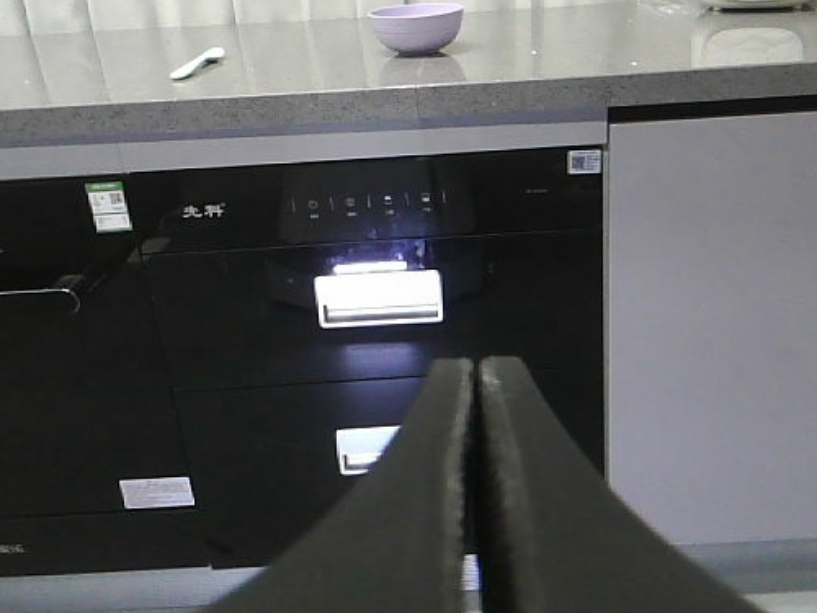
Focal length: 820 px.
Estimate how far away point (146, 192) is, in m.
1.009
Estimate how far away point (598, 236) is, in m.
1.040
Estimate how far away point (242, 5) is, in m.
1.542
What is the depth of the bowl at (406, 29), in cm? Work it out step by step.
Real span ≈ 11.1 cm
Endpoints: (375, 29), (458, 29)
Span in the image = 458 - 375 = 83 px
Depth = focal length · real span / span in the image = 820 · 11.1 / 83 = 109.7 cm
